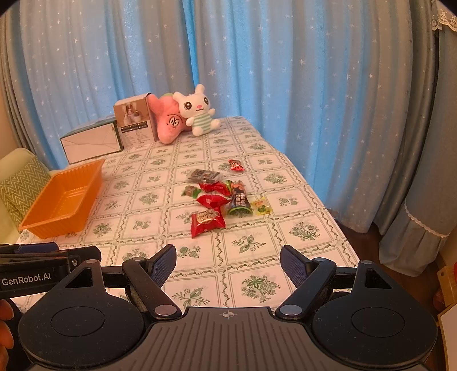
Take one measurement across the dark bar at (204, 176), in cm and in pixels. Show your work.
Actual size ≈ 8.8 cm
Edge pixels: (187, 175), (222, 178)
Size in the image = sqrt((222 - 187)^2 + (178 - 175)^2) = 35 px
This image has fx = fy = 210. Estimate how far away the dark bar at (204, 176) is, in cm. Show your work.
Distance from the camera = focal length * actual size / size in the image = 210 * 8.8 / 35 = 52.8 cm
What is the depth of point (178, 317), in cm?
5.5
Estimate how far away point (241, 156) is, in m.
0.601
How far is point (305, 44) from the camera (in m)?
0.693
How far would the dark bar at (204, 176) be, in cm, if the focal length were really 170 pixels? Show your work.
Distance from the camera = focal length * actual size / size in the image = 170 * 8.8 / 35 = 42.7 cm
